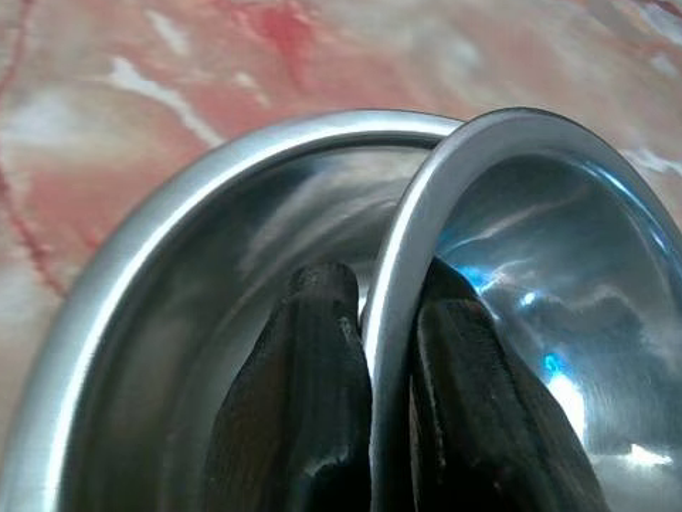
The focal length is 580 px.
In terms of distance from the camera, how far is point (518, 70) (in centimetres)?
27.1

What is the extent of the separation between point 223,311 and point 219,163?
0.036m

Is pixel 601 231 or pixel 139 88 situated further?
pixel 139 88

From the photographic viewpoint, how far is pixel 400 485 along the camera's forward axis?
72 millimetres

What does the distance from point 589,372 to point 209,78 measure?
0.146 meters

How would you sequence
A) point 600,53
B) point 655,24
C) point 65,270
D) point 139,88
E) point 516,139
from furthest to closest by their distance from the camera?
point 655,24 > point 600,53 > point 139,88 > point 65,270 > point 516,139

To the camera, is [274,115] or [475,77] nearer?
[274,115]

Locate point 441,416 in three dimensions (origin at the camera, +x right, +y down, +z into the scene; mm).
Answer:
(11, 17, 63)

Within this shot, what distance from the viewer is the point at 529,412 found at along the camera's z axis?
63 millimetres

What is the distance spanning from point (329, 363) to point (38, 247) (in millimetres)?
106

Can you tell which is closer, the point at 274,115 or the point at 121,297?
the point at 121,297

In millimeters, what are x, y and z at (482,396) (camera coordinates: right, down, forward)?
(15, 15, 64)

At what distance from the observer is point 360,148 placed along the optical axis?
0.141 meters

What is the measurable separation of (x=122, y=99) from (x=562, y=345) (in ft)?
0.474

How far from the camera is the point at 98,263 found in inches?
4.77

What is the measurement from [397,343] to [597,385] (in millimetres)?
97

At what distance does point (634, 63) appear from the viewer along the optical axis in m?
0.326

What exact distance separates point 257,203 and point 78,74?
0.079 m

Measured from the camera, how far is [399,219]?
8.2cm

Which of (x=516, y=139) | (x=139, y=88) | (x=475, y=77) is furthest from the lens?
(x=475, y=77)

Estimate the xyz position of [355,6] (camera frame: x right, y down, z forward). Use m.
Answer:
(0.006, -0.108, 0.248)

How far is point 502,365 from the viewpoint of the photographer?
0.221 ft

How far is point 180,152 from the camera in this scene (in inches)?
6.74
